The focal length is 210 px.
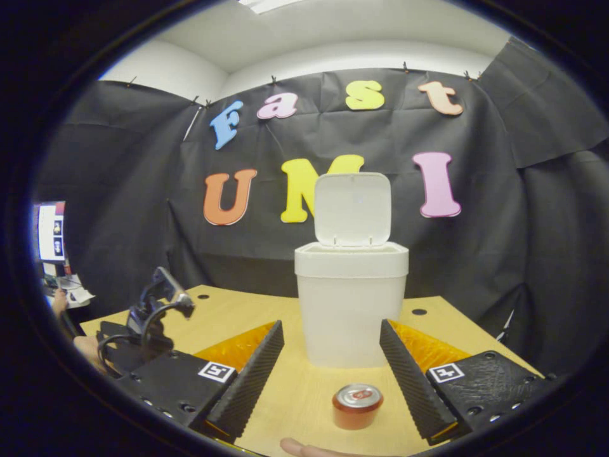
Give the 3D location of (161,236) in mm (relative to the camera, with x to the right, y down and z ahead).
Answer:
(-844, 42, 966)

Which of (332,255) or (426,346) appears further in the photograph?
(332,255)

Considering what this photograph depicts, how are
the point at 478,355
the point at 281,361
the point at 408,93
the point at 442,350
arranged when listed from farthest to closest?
1. the point at 408,93
2. the point at 281,361
3. the point at 442,350
4. the point at 478,355

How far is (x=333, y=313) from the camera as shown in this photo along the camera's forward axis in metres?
0.327

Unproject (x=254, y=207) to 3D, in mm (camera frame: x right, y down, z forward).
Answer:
(-227, -104, 888)

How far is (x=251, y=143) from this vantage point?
3.026 ft

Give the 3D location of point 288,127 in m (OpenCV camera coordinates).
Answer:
(-0.093, -0.557, 0.884)

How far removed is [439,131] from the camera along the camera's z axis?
2.112ft

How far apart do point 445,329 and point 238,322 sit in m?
0.637

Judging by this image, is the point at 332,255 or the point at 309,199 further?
the point at 309,199

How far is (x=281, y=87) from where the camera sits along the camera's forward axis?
0.921m

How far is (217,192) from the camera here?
94.7 cm

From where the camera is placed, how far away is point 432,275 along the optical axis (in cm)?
65.9

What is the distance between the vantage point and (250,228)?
0.883 meters

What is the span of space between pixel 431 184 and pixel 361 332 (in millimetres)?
652

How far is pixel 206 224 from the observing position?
37.33 inches

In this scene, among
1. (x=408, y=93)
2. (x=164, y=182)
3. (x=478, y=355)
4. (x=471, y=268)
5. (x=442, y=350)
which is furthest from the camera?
(x=164, y=182)

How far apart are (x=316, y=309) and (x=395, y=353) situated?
0.255 meters

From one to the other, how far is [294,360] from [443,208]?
2.440ft

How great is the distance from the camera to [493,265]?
21.33 inches

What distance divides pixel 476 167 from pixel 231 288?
4.201 ft

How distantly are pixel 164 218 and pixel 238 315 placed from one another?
0.806 metres
